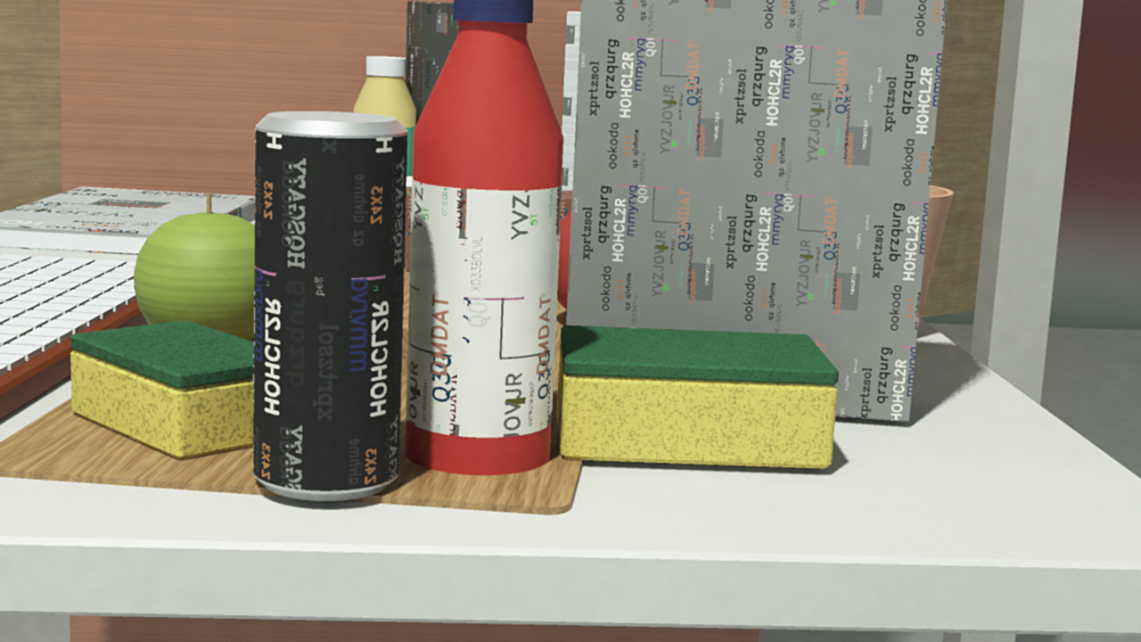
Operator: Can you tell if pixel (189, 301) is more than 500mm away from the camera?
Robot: yes
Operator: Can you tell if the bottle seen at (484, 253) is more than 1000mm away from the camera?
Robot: no
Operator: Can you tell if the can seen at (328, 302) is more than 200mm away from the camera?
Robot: yes
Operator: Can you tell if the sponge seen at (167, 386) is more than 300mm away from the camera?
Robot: yes
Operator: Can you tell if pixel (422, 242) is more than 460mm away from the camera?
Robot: yes
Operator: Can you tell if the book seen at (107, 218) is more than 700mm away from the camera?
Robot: yes
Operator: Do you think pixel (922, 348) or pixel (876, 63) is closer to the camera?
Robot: pixel (876, 63)
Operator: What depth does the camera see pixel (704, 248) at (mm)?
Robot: about 717mm
